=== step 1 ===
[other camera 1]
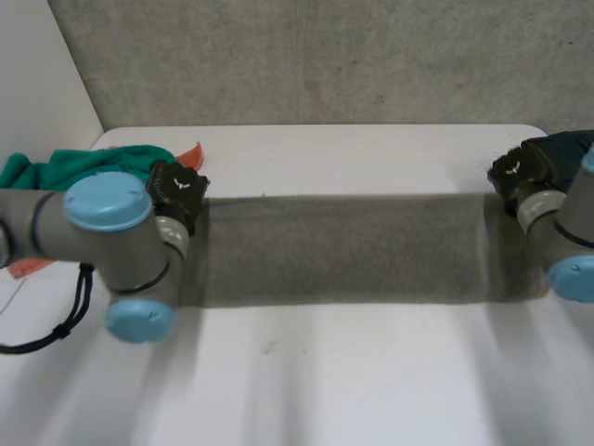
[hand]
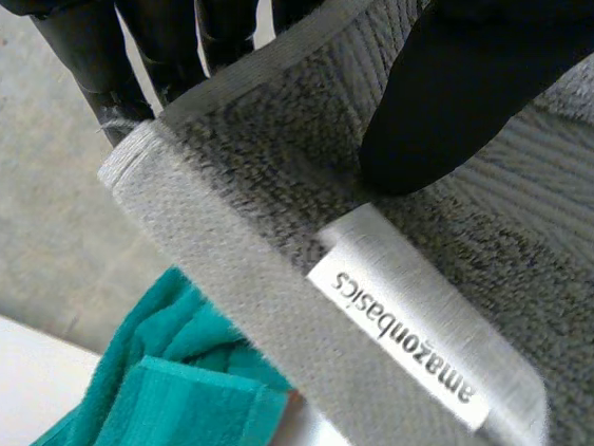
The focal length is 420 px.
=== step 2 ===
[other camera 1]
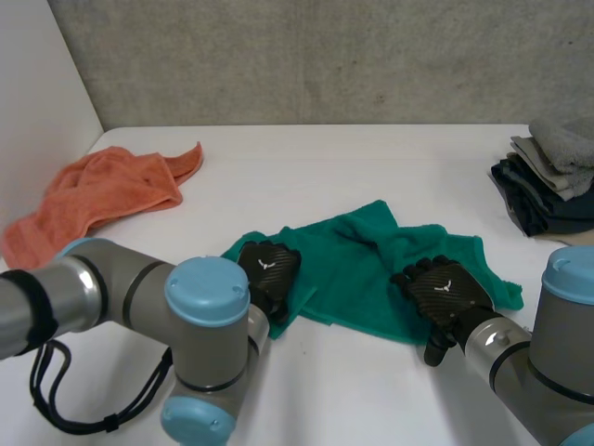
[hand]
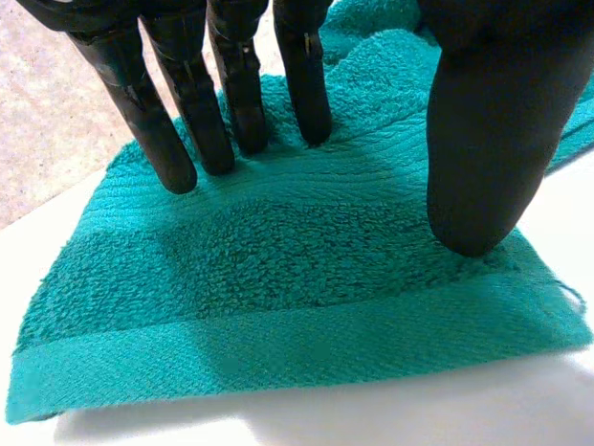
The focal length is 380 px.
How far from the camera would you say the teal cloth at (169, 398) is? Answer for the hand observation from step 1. about 9.2 in
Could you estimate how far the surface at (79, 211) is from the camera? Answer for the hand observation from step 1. about 22.0 in
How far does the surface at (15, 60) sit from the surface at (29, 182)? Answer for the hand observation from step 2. about 6.7 in
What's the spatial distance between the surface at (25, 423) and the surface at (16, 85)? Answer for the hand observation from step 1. about 15.6 in
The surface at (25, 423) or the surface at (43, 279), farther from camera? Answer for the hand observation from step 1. the surface at (43, 279)
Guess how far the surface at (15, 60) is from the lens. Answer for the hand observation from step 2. about 20.7 in
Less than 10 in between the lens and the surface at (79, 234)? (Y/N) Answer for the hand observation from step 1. N
